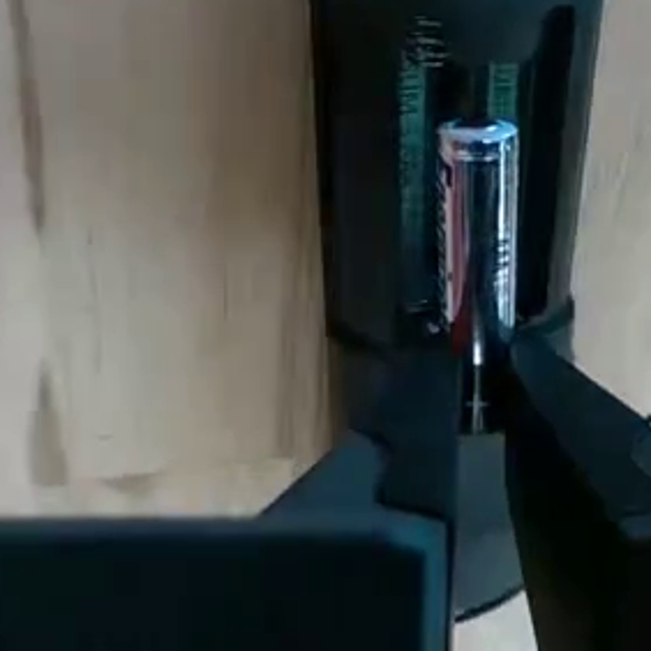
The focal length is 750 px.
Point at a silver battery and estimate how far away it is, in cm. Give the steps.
Pixel: (479, 144)
Opposite edges: (479, 123), (479, 425)
Apparent size = 425 - 123 = 302 px
Real size ~ 3.9 cm
Distance from the camera = focal length * real size / apparent size = 750 * 3.9 / 302 = 9.7 cm
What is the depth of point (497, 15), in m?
0.092
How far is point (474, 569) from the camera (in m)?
0.109
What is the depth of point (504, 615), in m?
0.166
